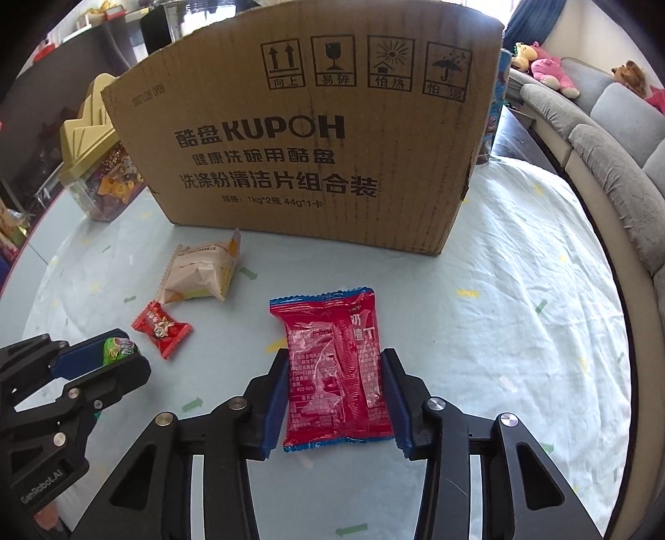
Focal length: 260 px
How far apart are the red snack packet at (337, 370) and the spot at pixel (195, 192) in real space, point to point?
Best guess: 15.2 centimeters.
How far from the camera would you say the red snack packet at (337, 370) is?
The red snack packet at (337, 370) sits about 10.6 centimeters away.
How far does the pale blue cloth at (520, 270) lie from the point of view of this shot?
It's 15.3 centimeters away.
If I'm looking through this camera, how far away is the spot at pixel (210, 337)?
Its depth is about 14.3 centimeters.
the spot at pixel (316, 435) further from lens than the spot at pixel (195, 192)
No
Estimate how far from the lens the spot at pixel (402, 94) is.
It's 7.7 centimeters away.
